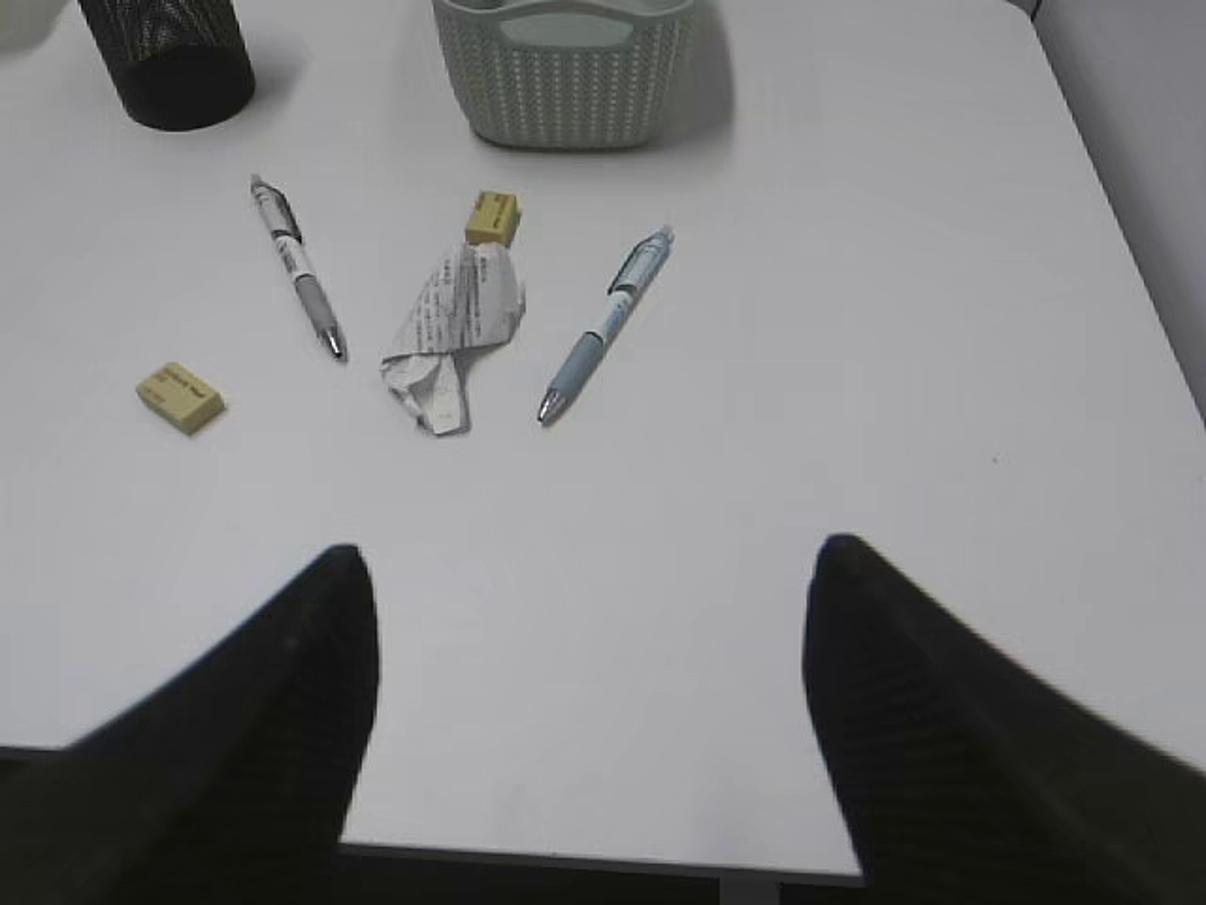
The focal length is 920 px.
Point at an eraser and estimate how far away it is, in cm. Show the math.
Position in the image: (174, 391)
Edges: (153, 375), (209, 419)
Apparent size = √((209 - 153)² + (419 - 375)²) = 71 px
True size ≈ 3.3 cm
Depth = focal length · true size / apparent size = 920 · 3.3 / 71 = 42.8 cm
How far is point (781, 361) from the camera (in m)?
0.442
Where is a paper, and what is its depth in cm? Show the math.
Position in the image: (472, 300)
Edges: (414, 415), (498, 246)
Apparent size = √((498 - 414)² + (415 - 246)²) = 189 px
True size ≈ 9.0 cm
Depth = focal length · true size / apparent size = 920 · 9.0 / 189 = 43.8 cm
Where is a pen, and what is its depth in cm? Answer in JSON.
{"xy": [647, 259], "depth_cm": 47.4}
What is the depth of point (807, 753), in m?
0.329
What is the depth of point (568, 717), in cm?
33.5
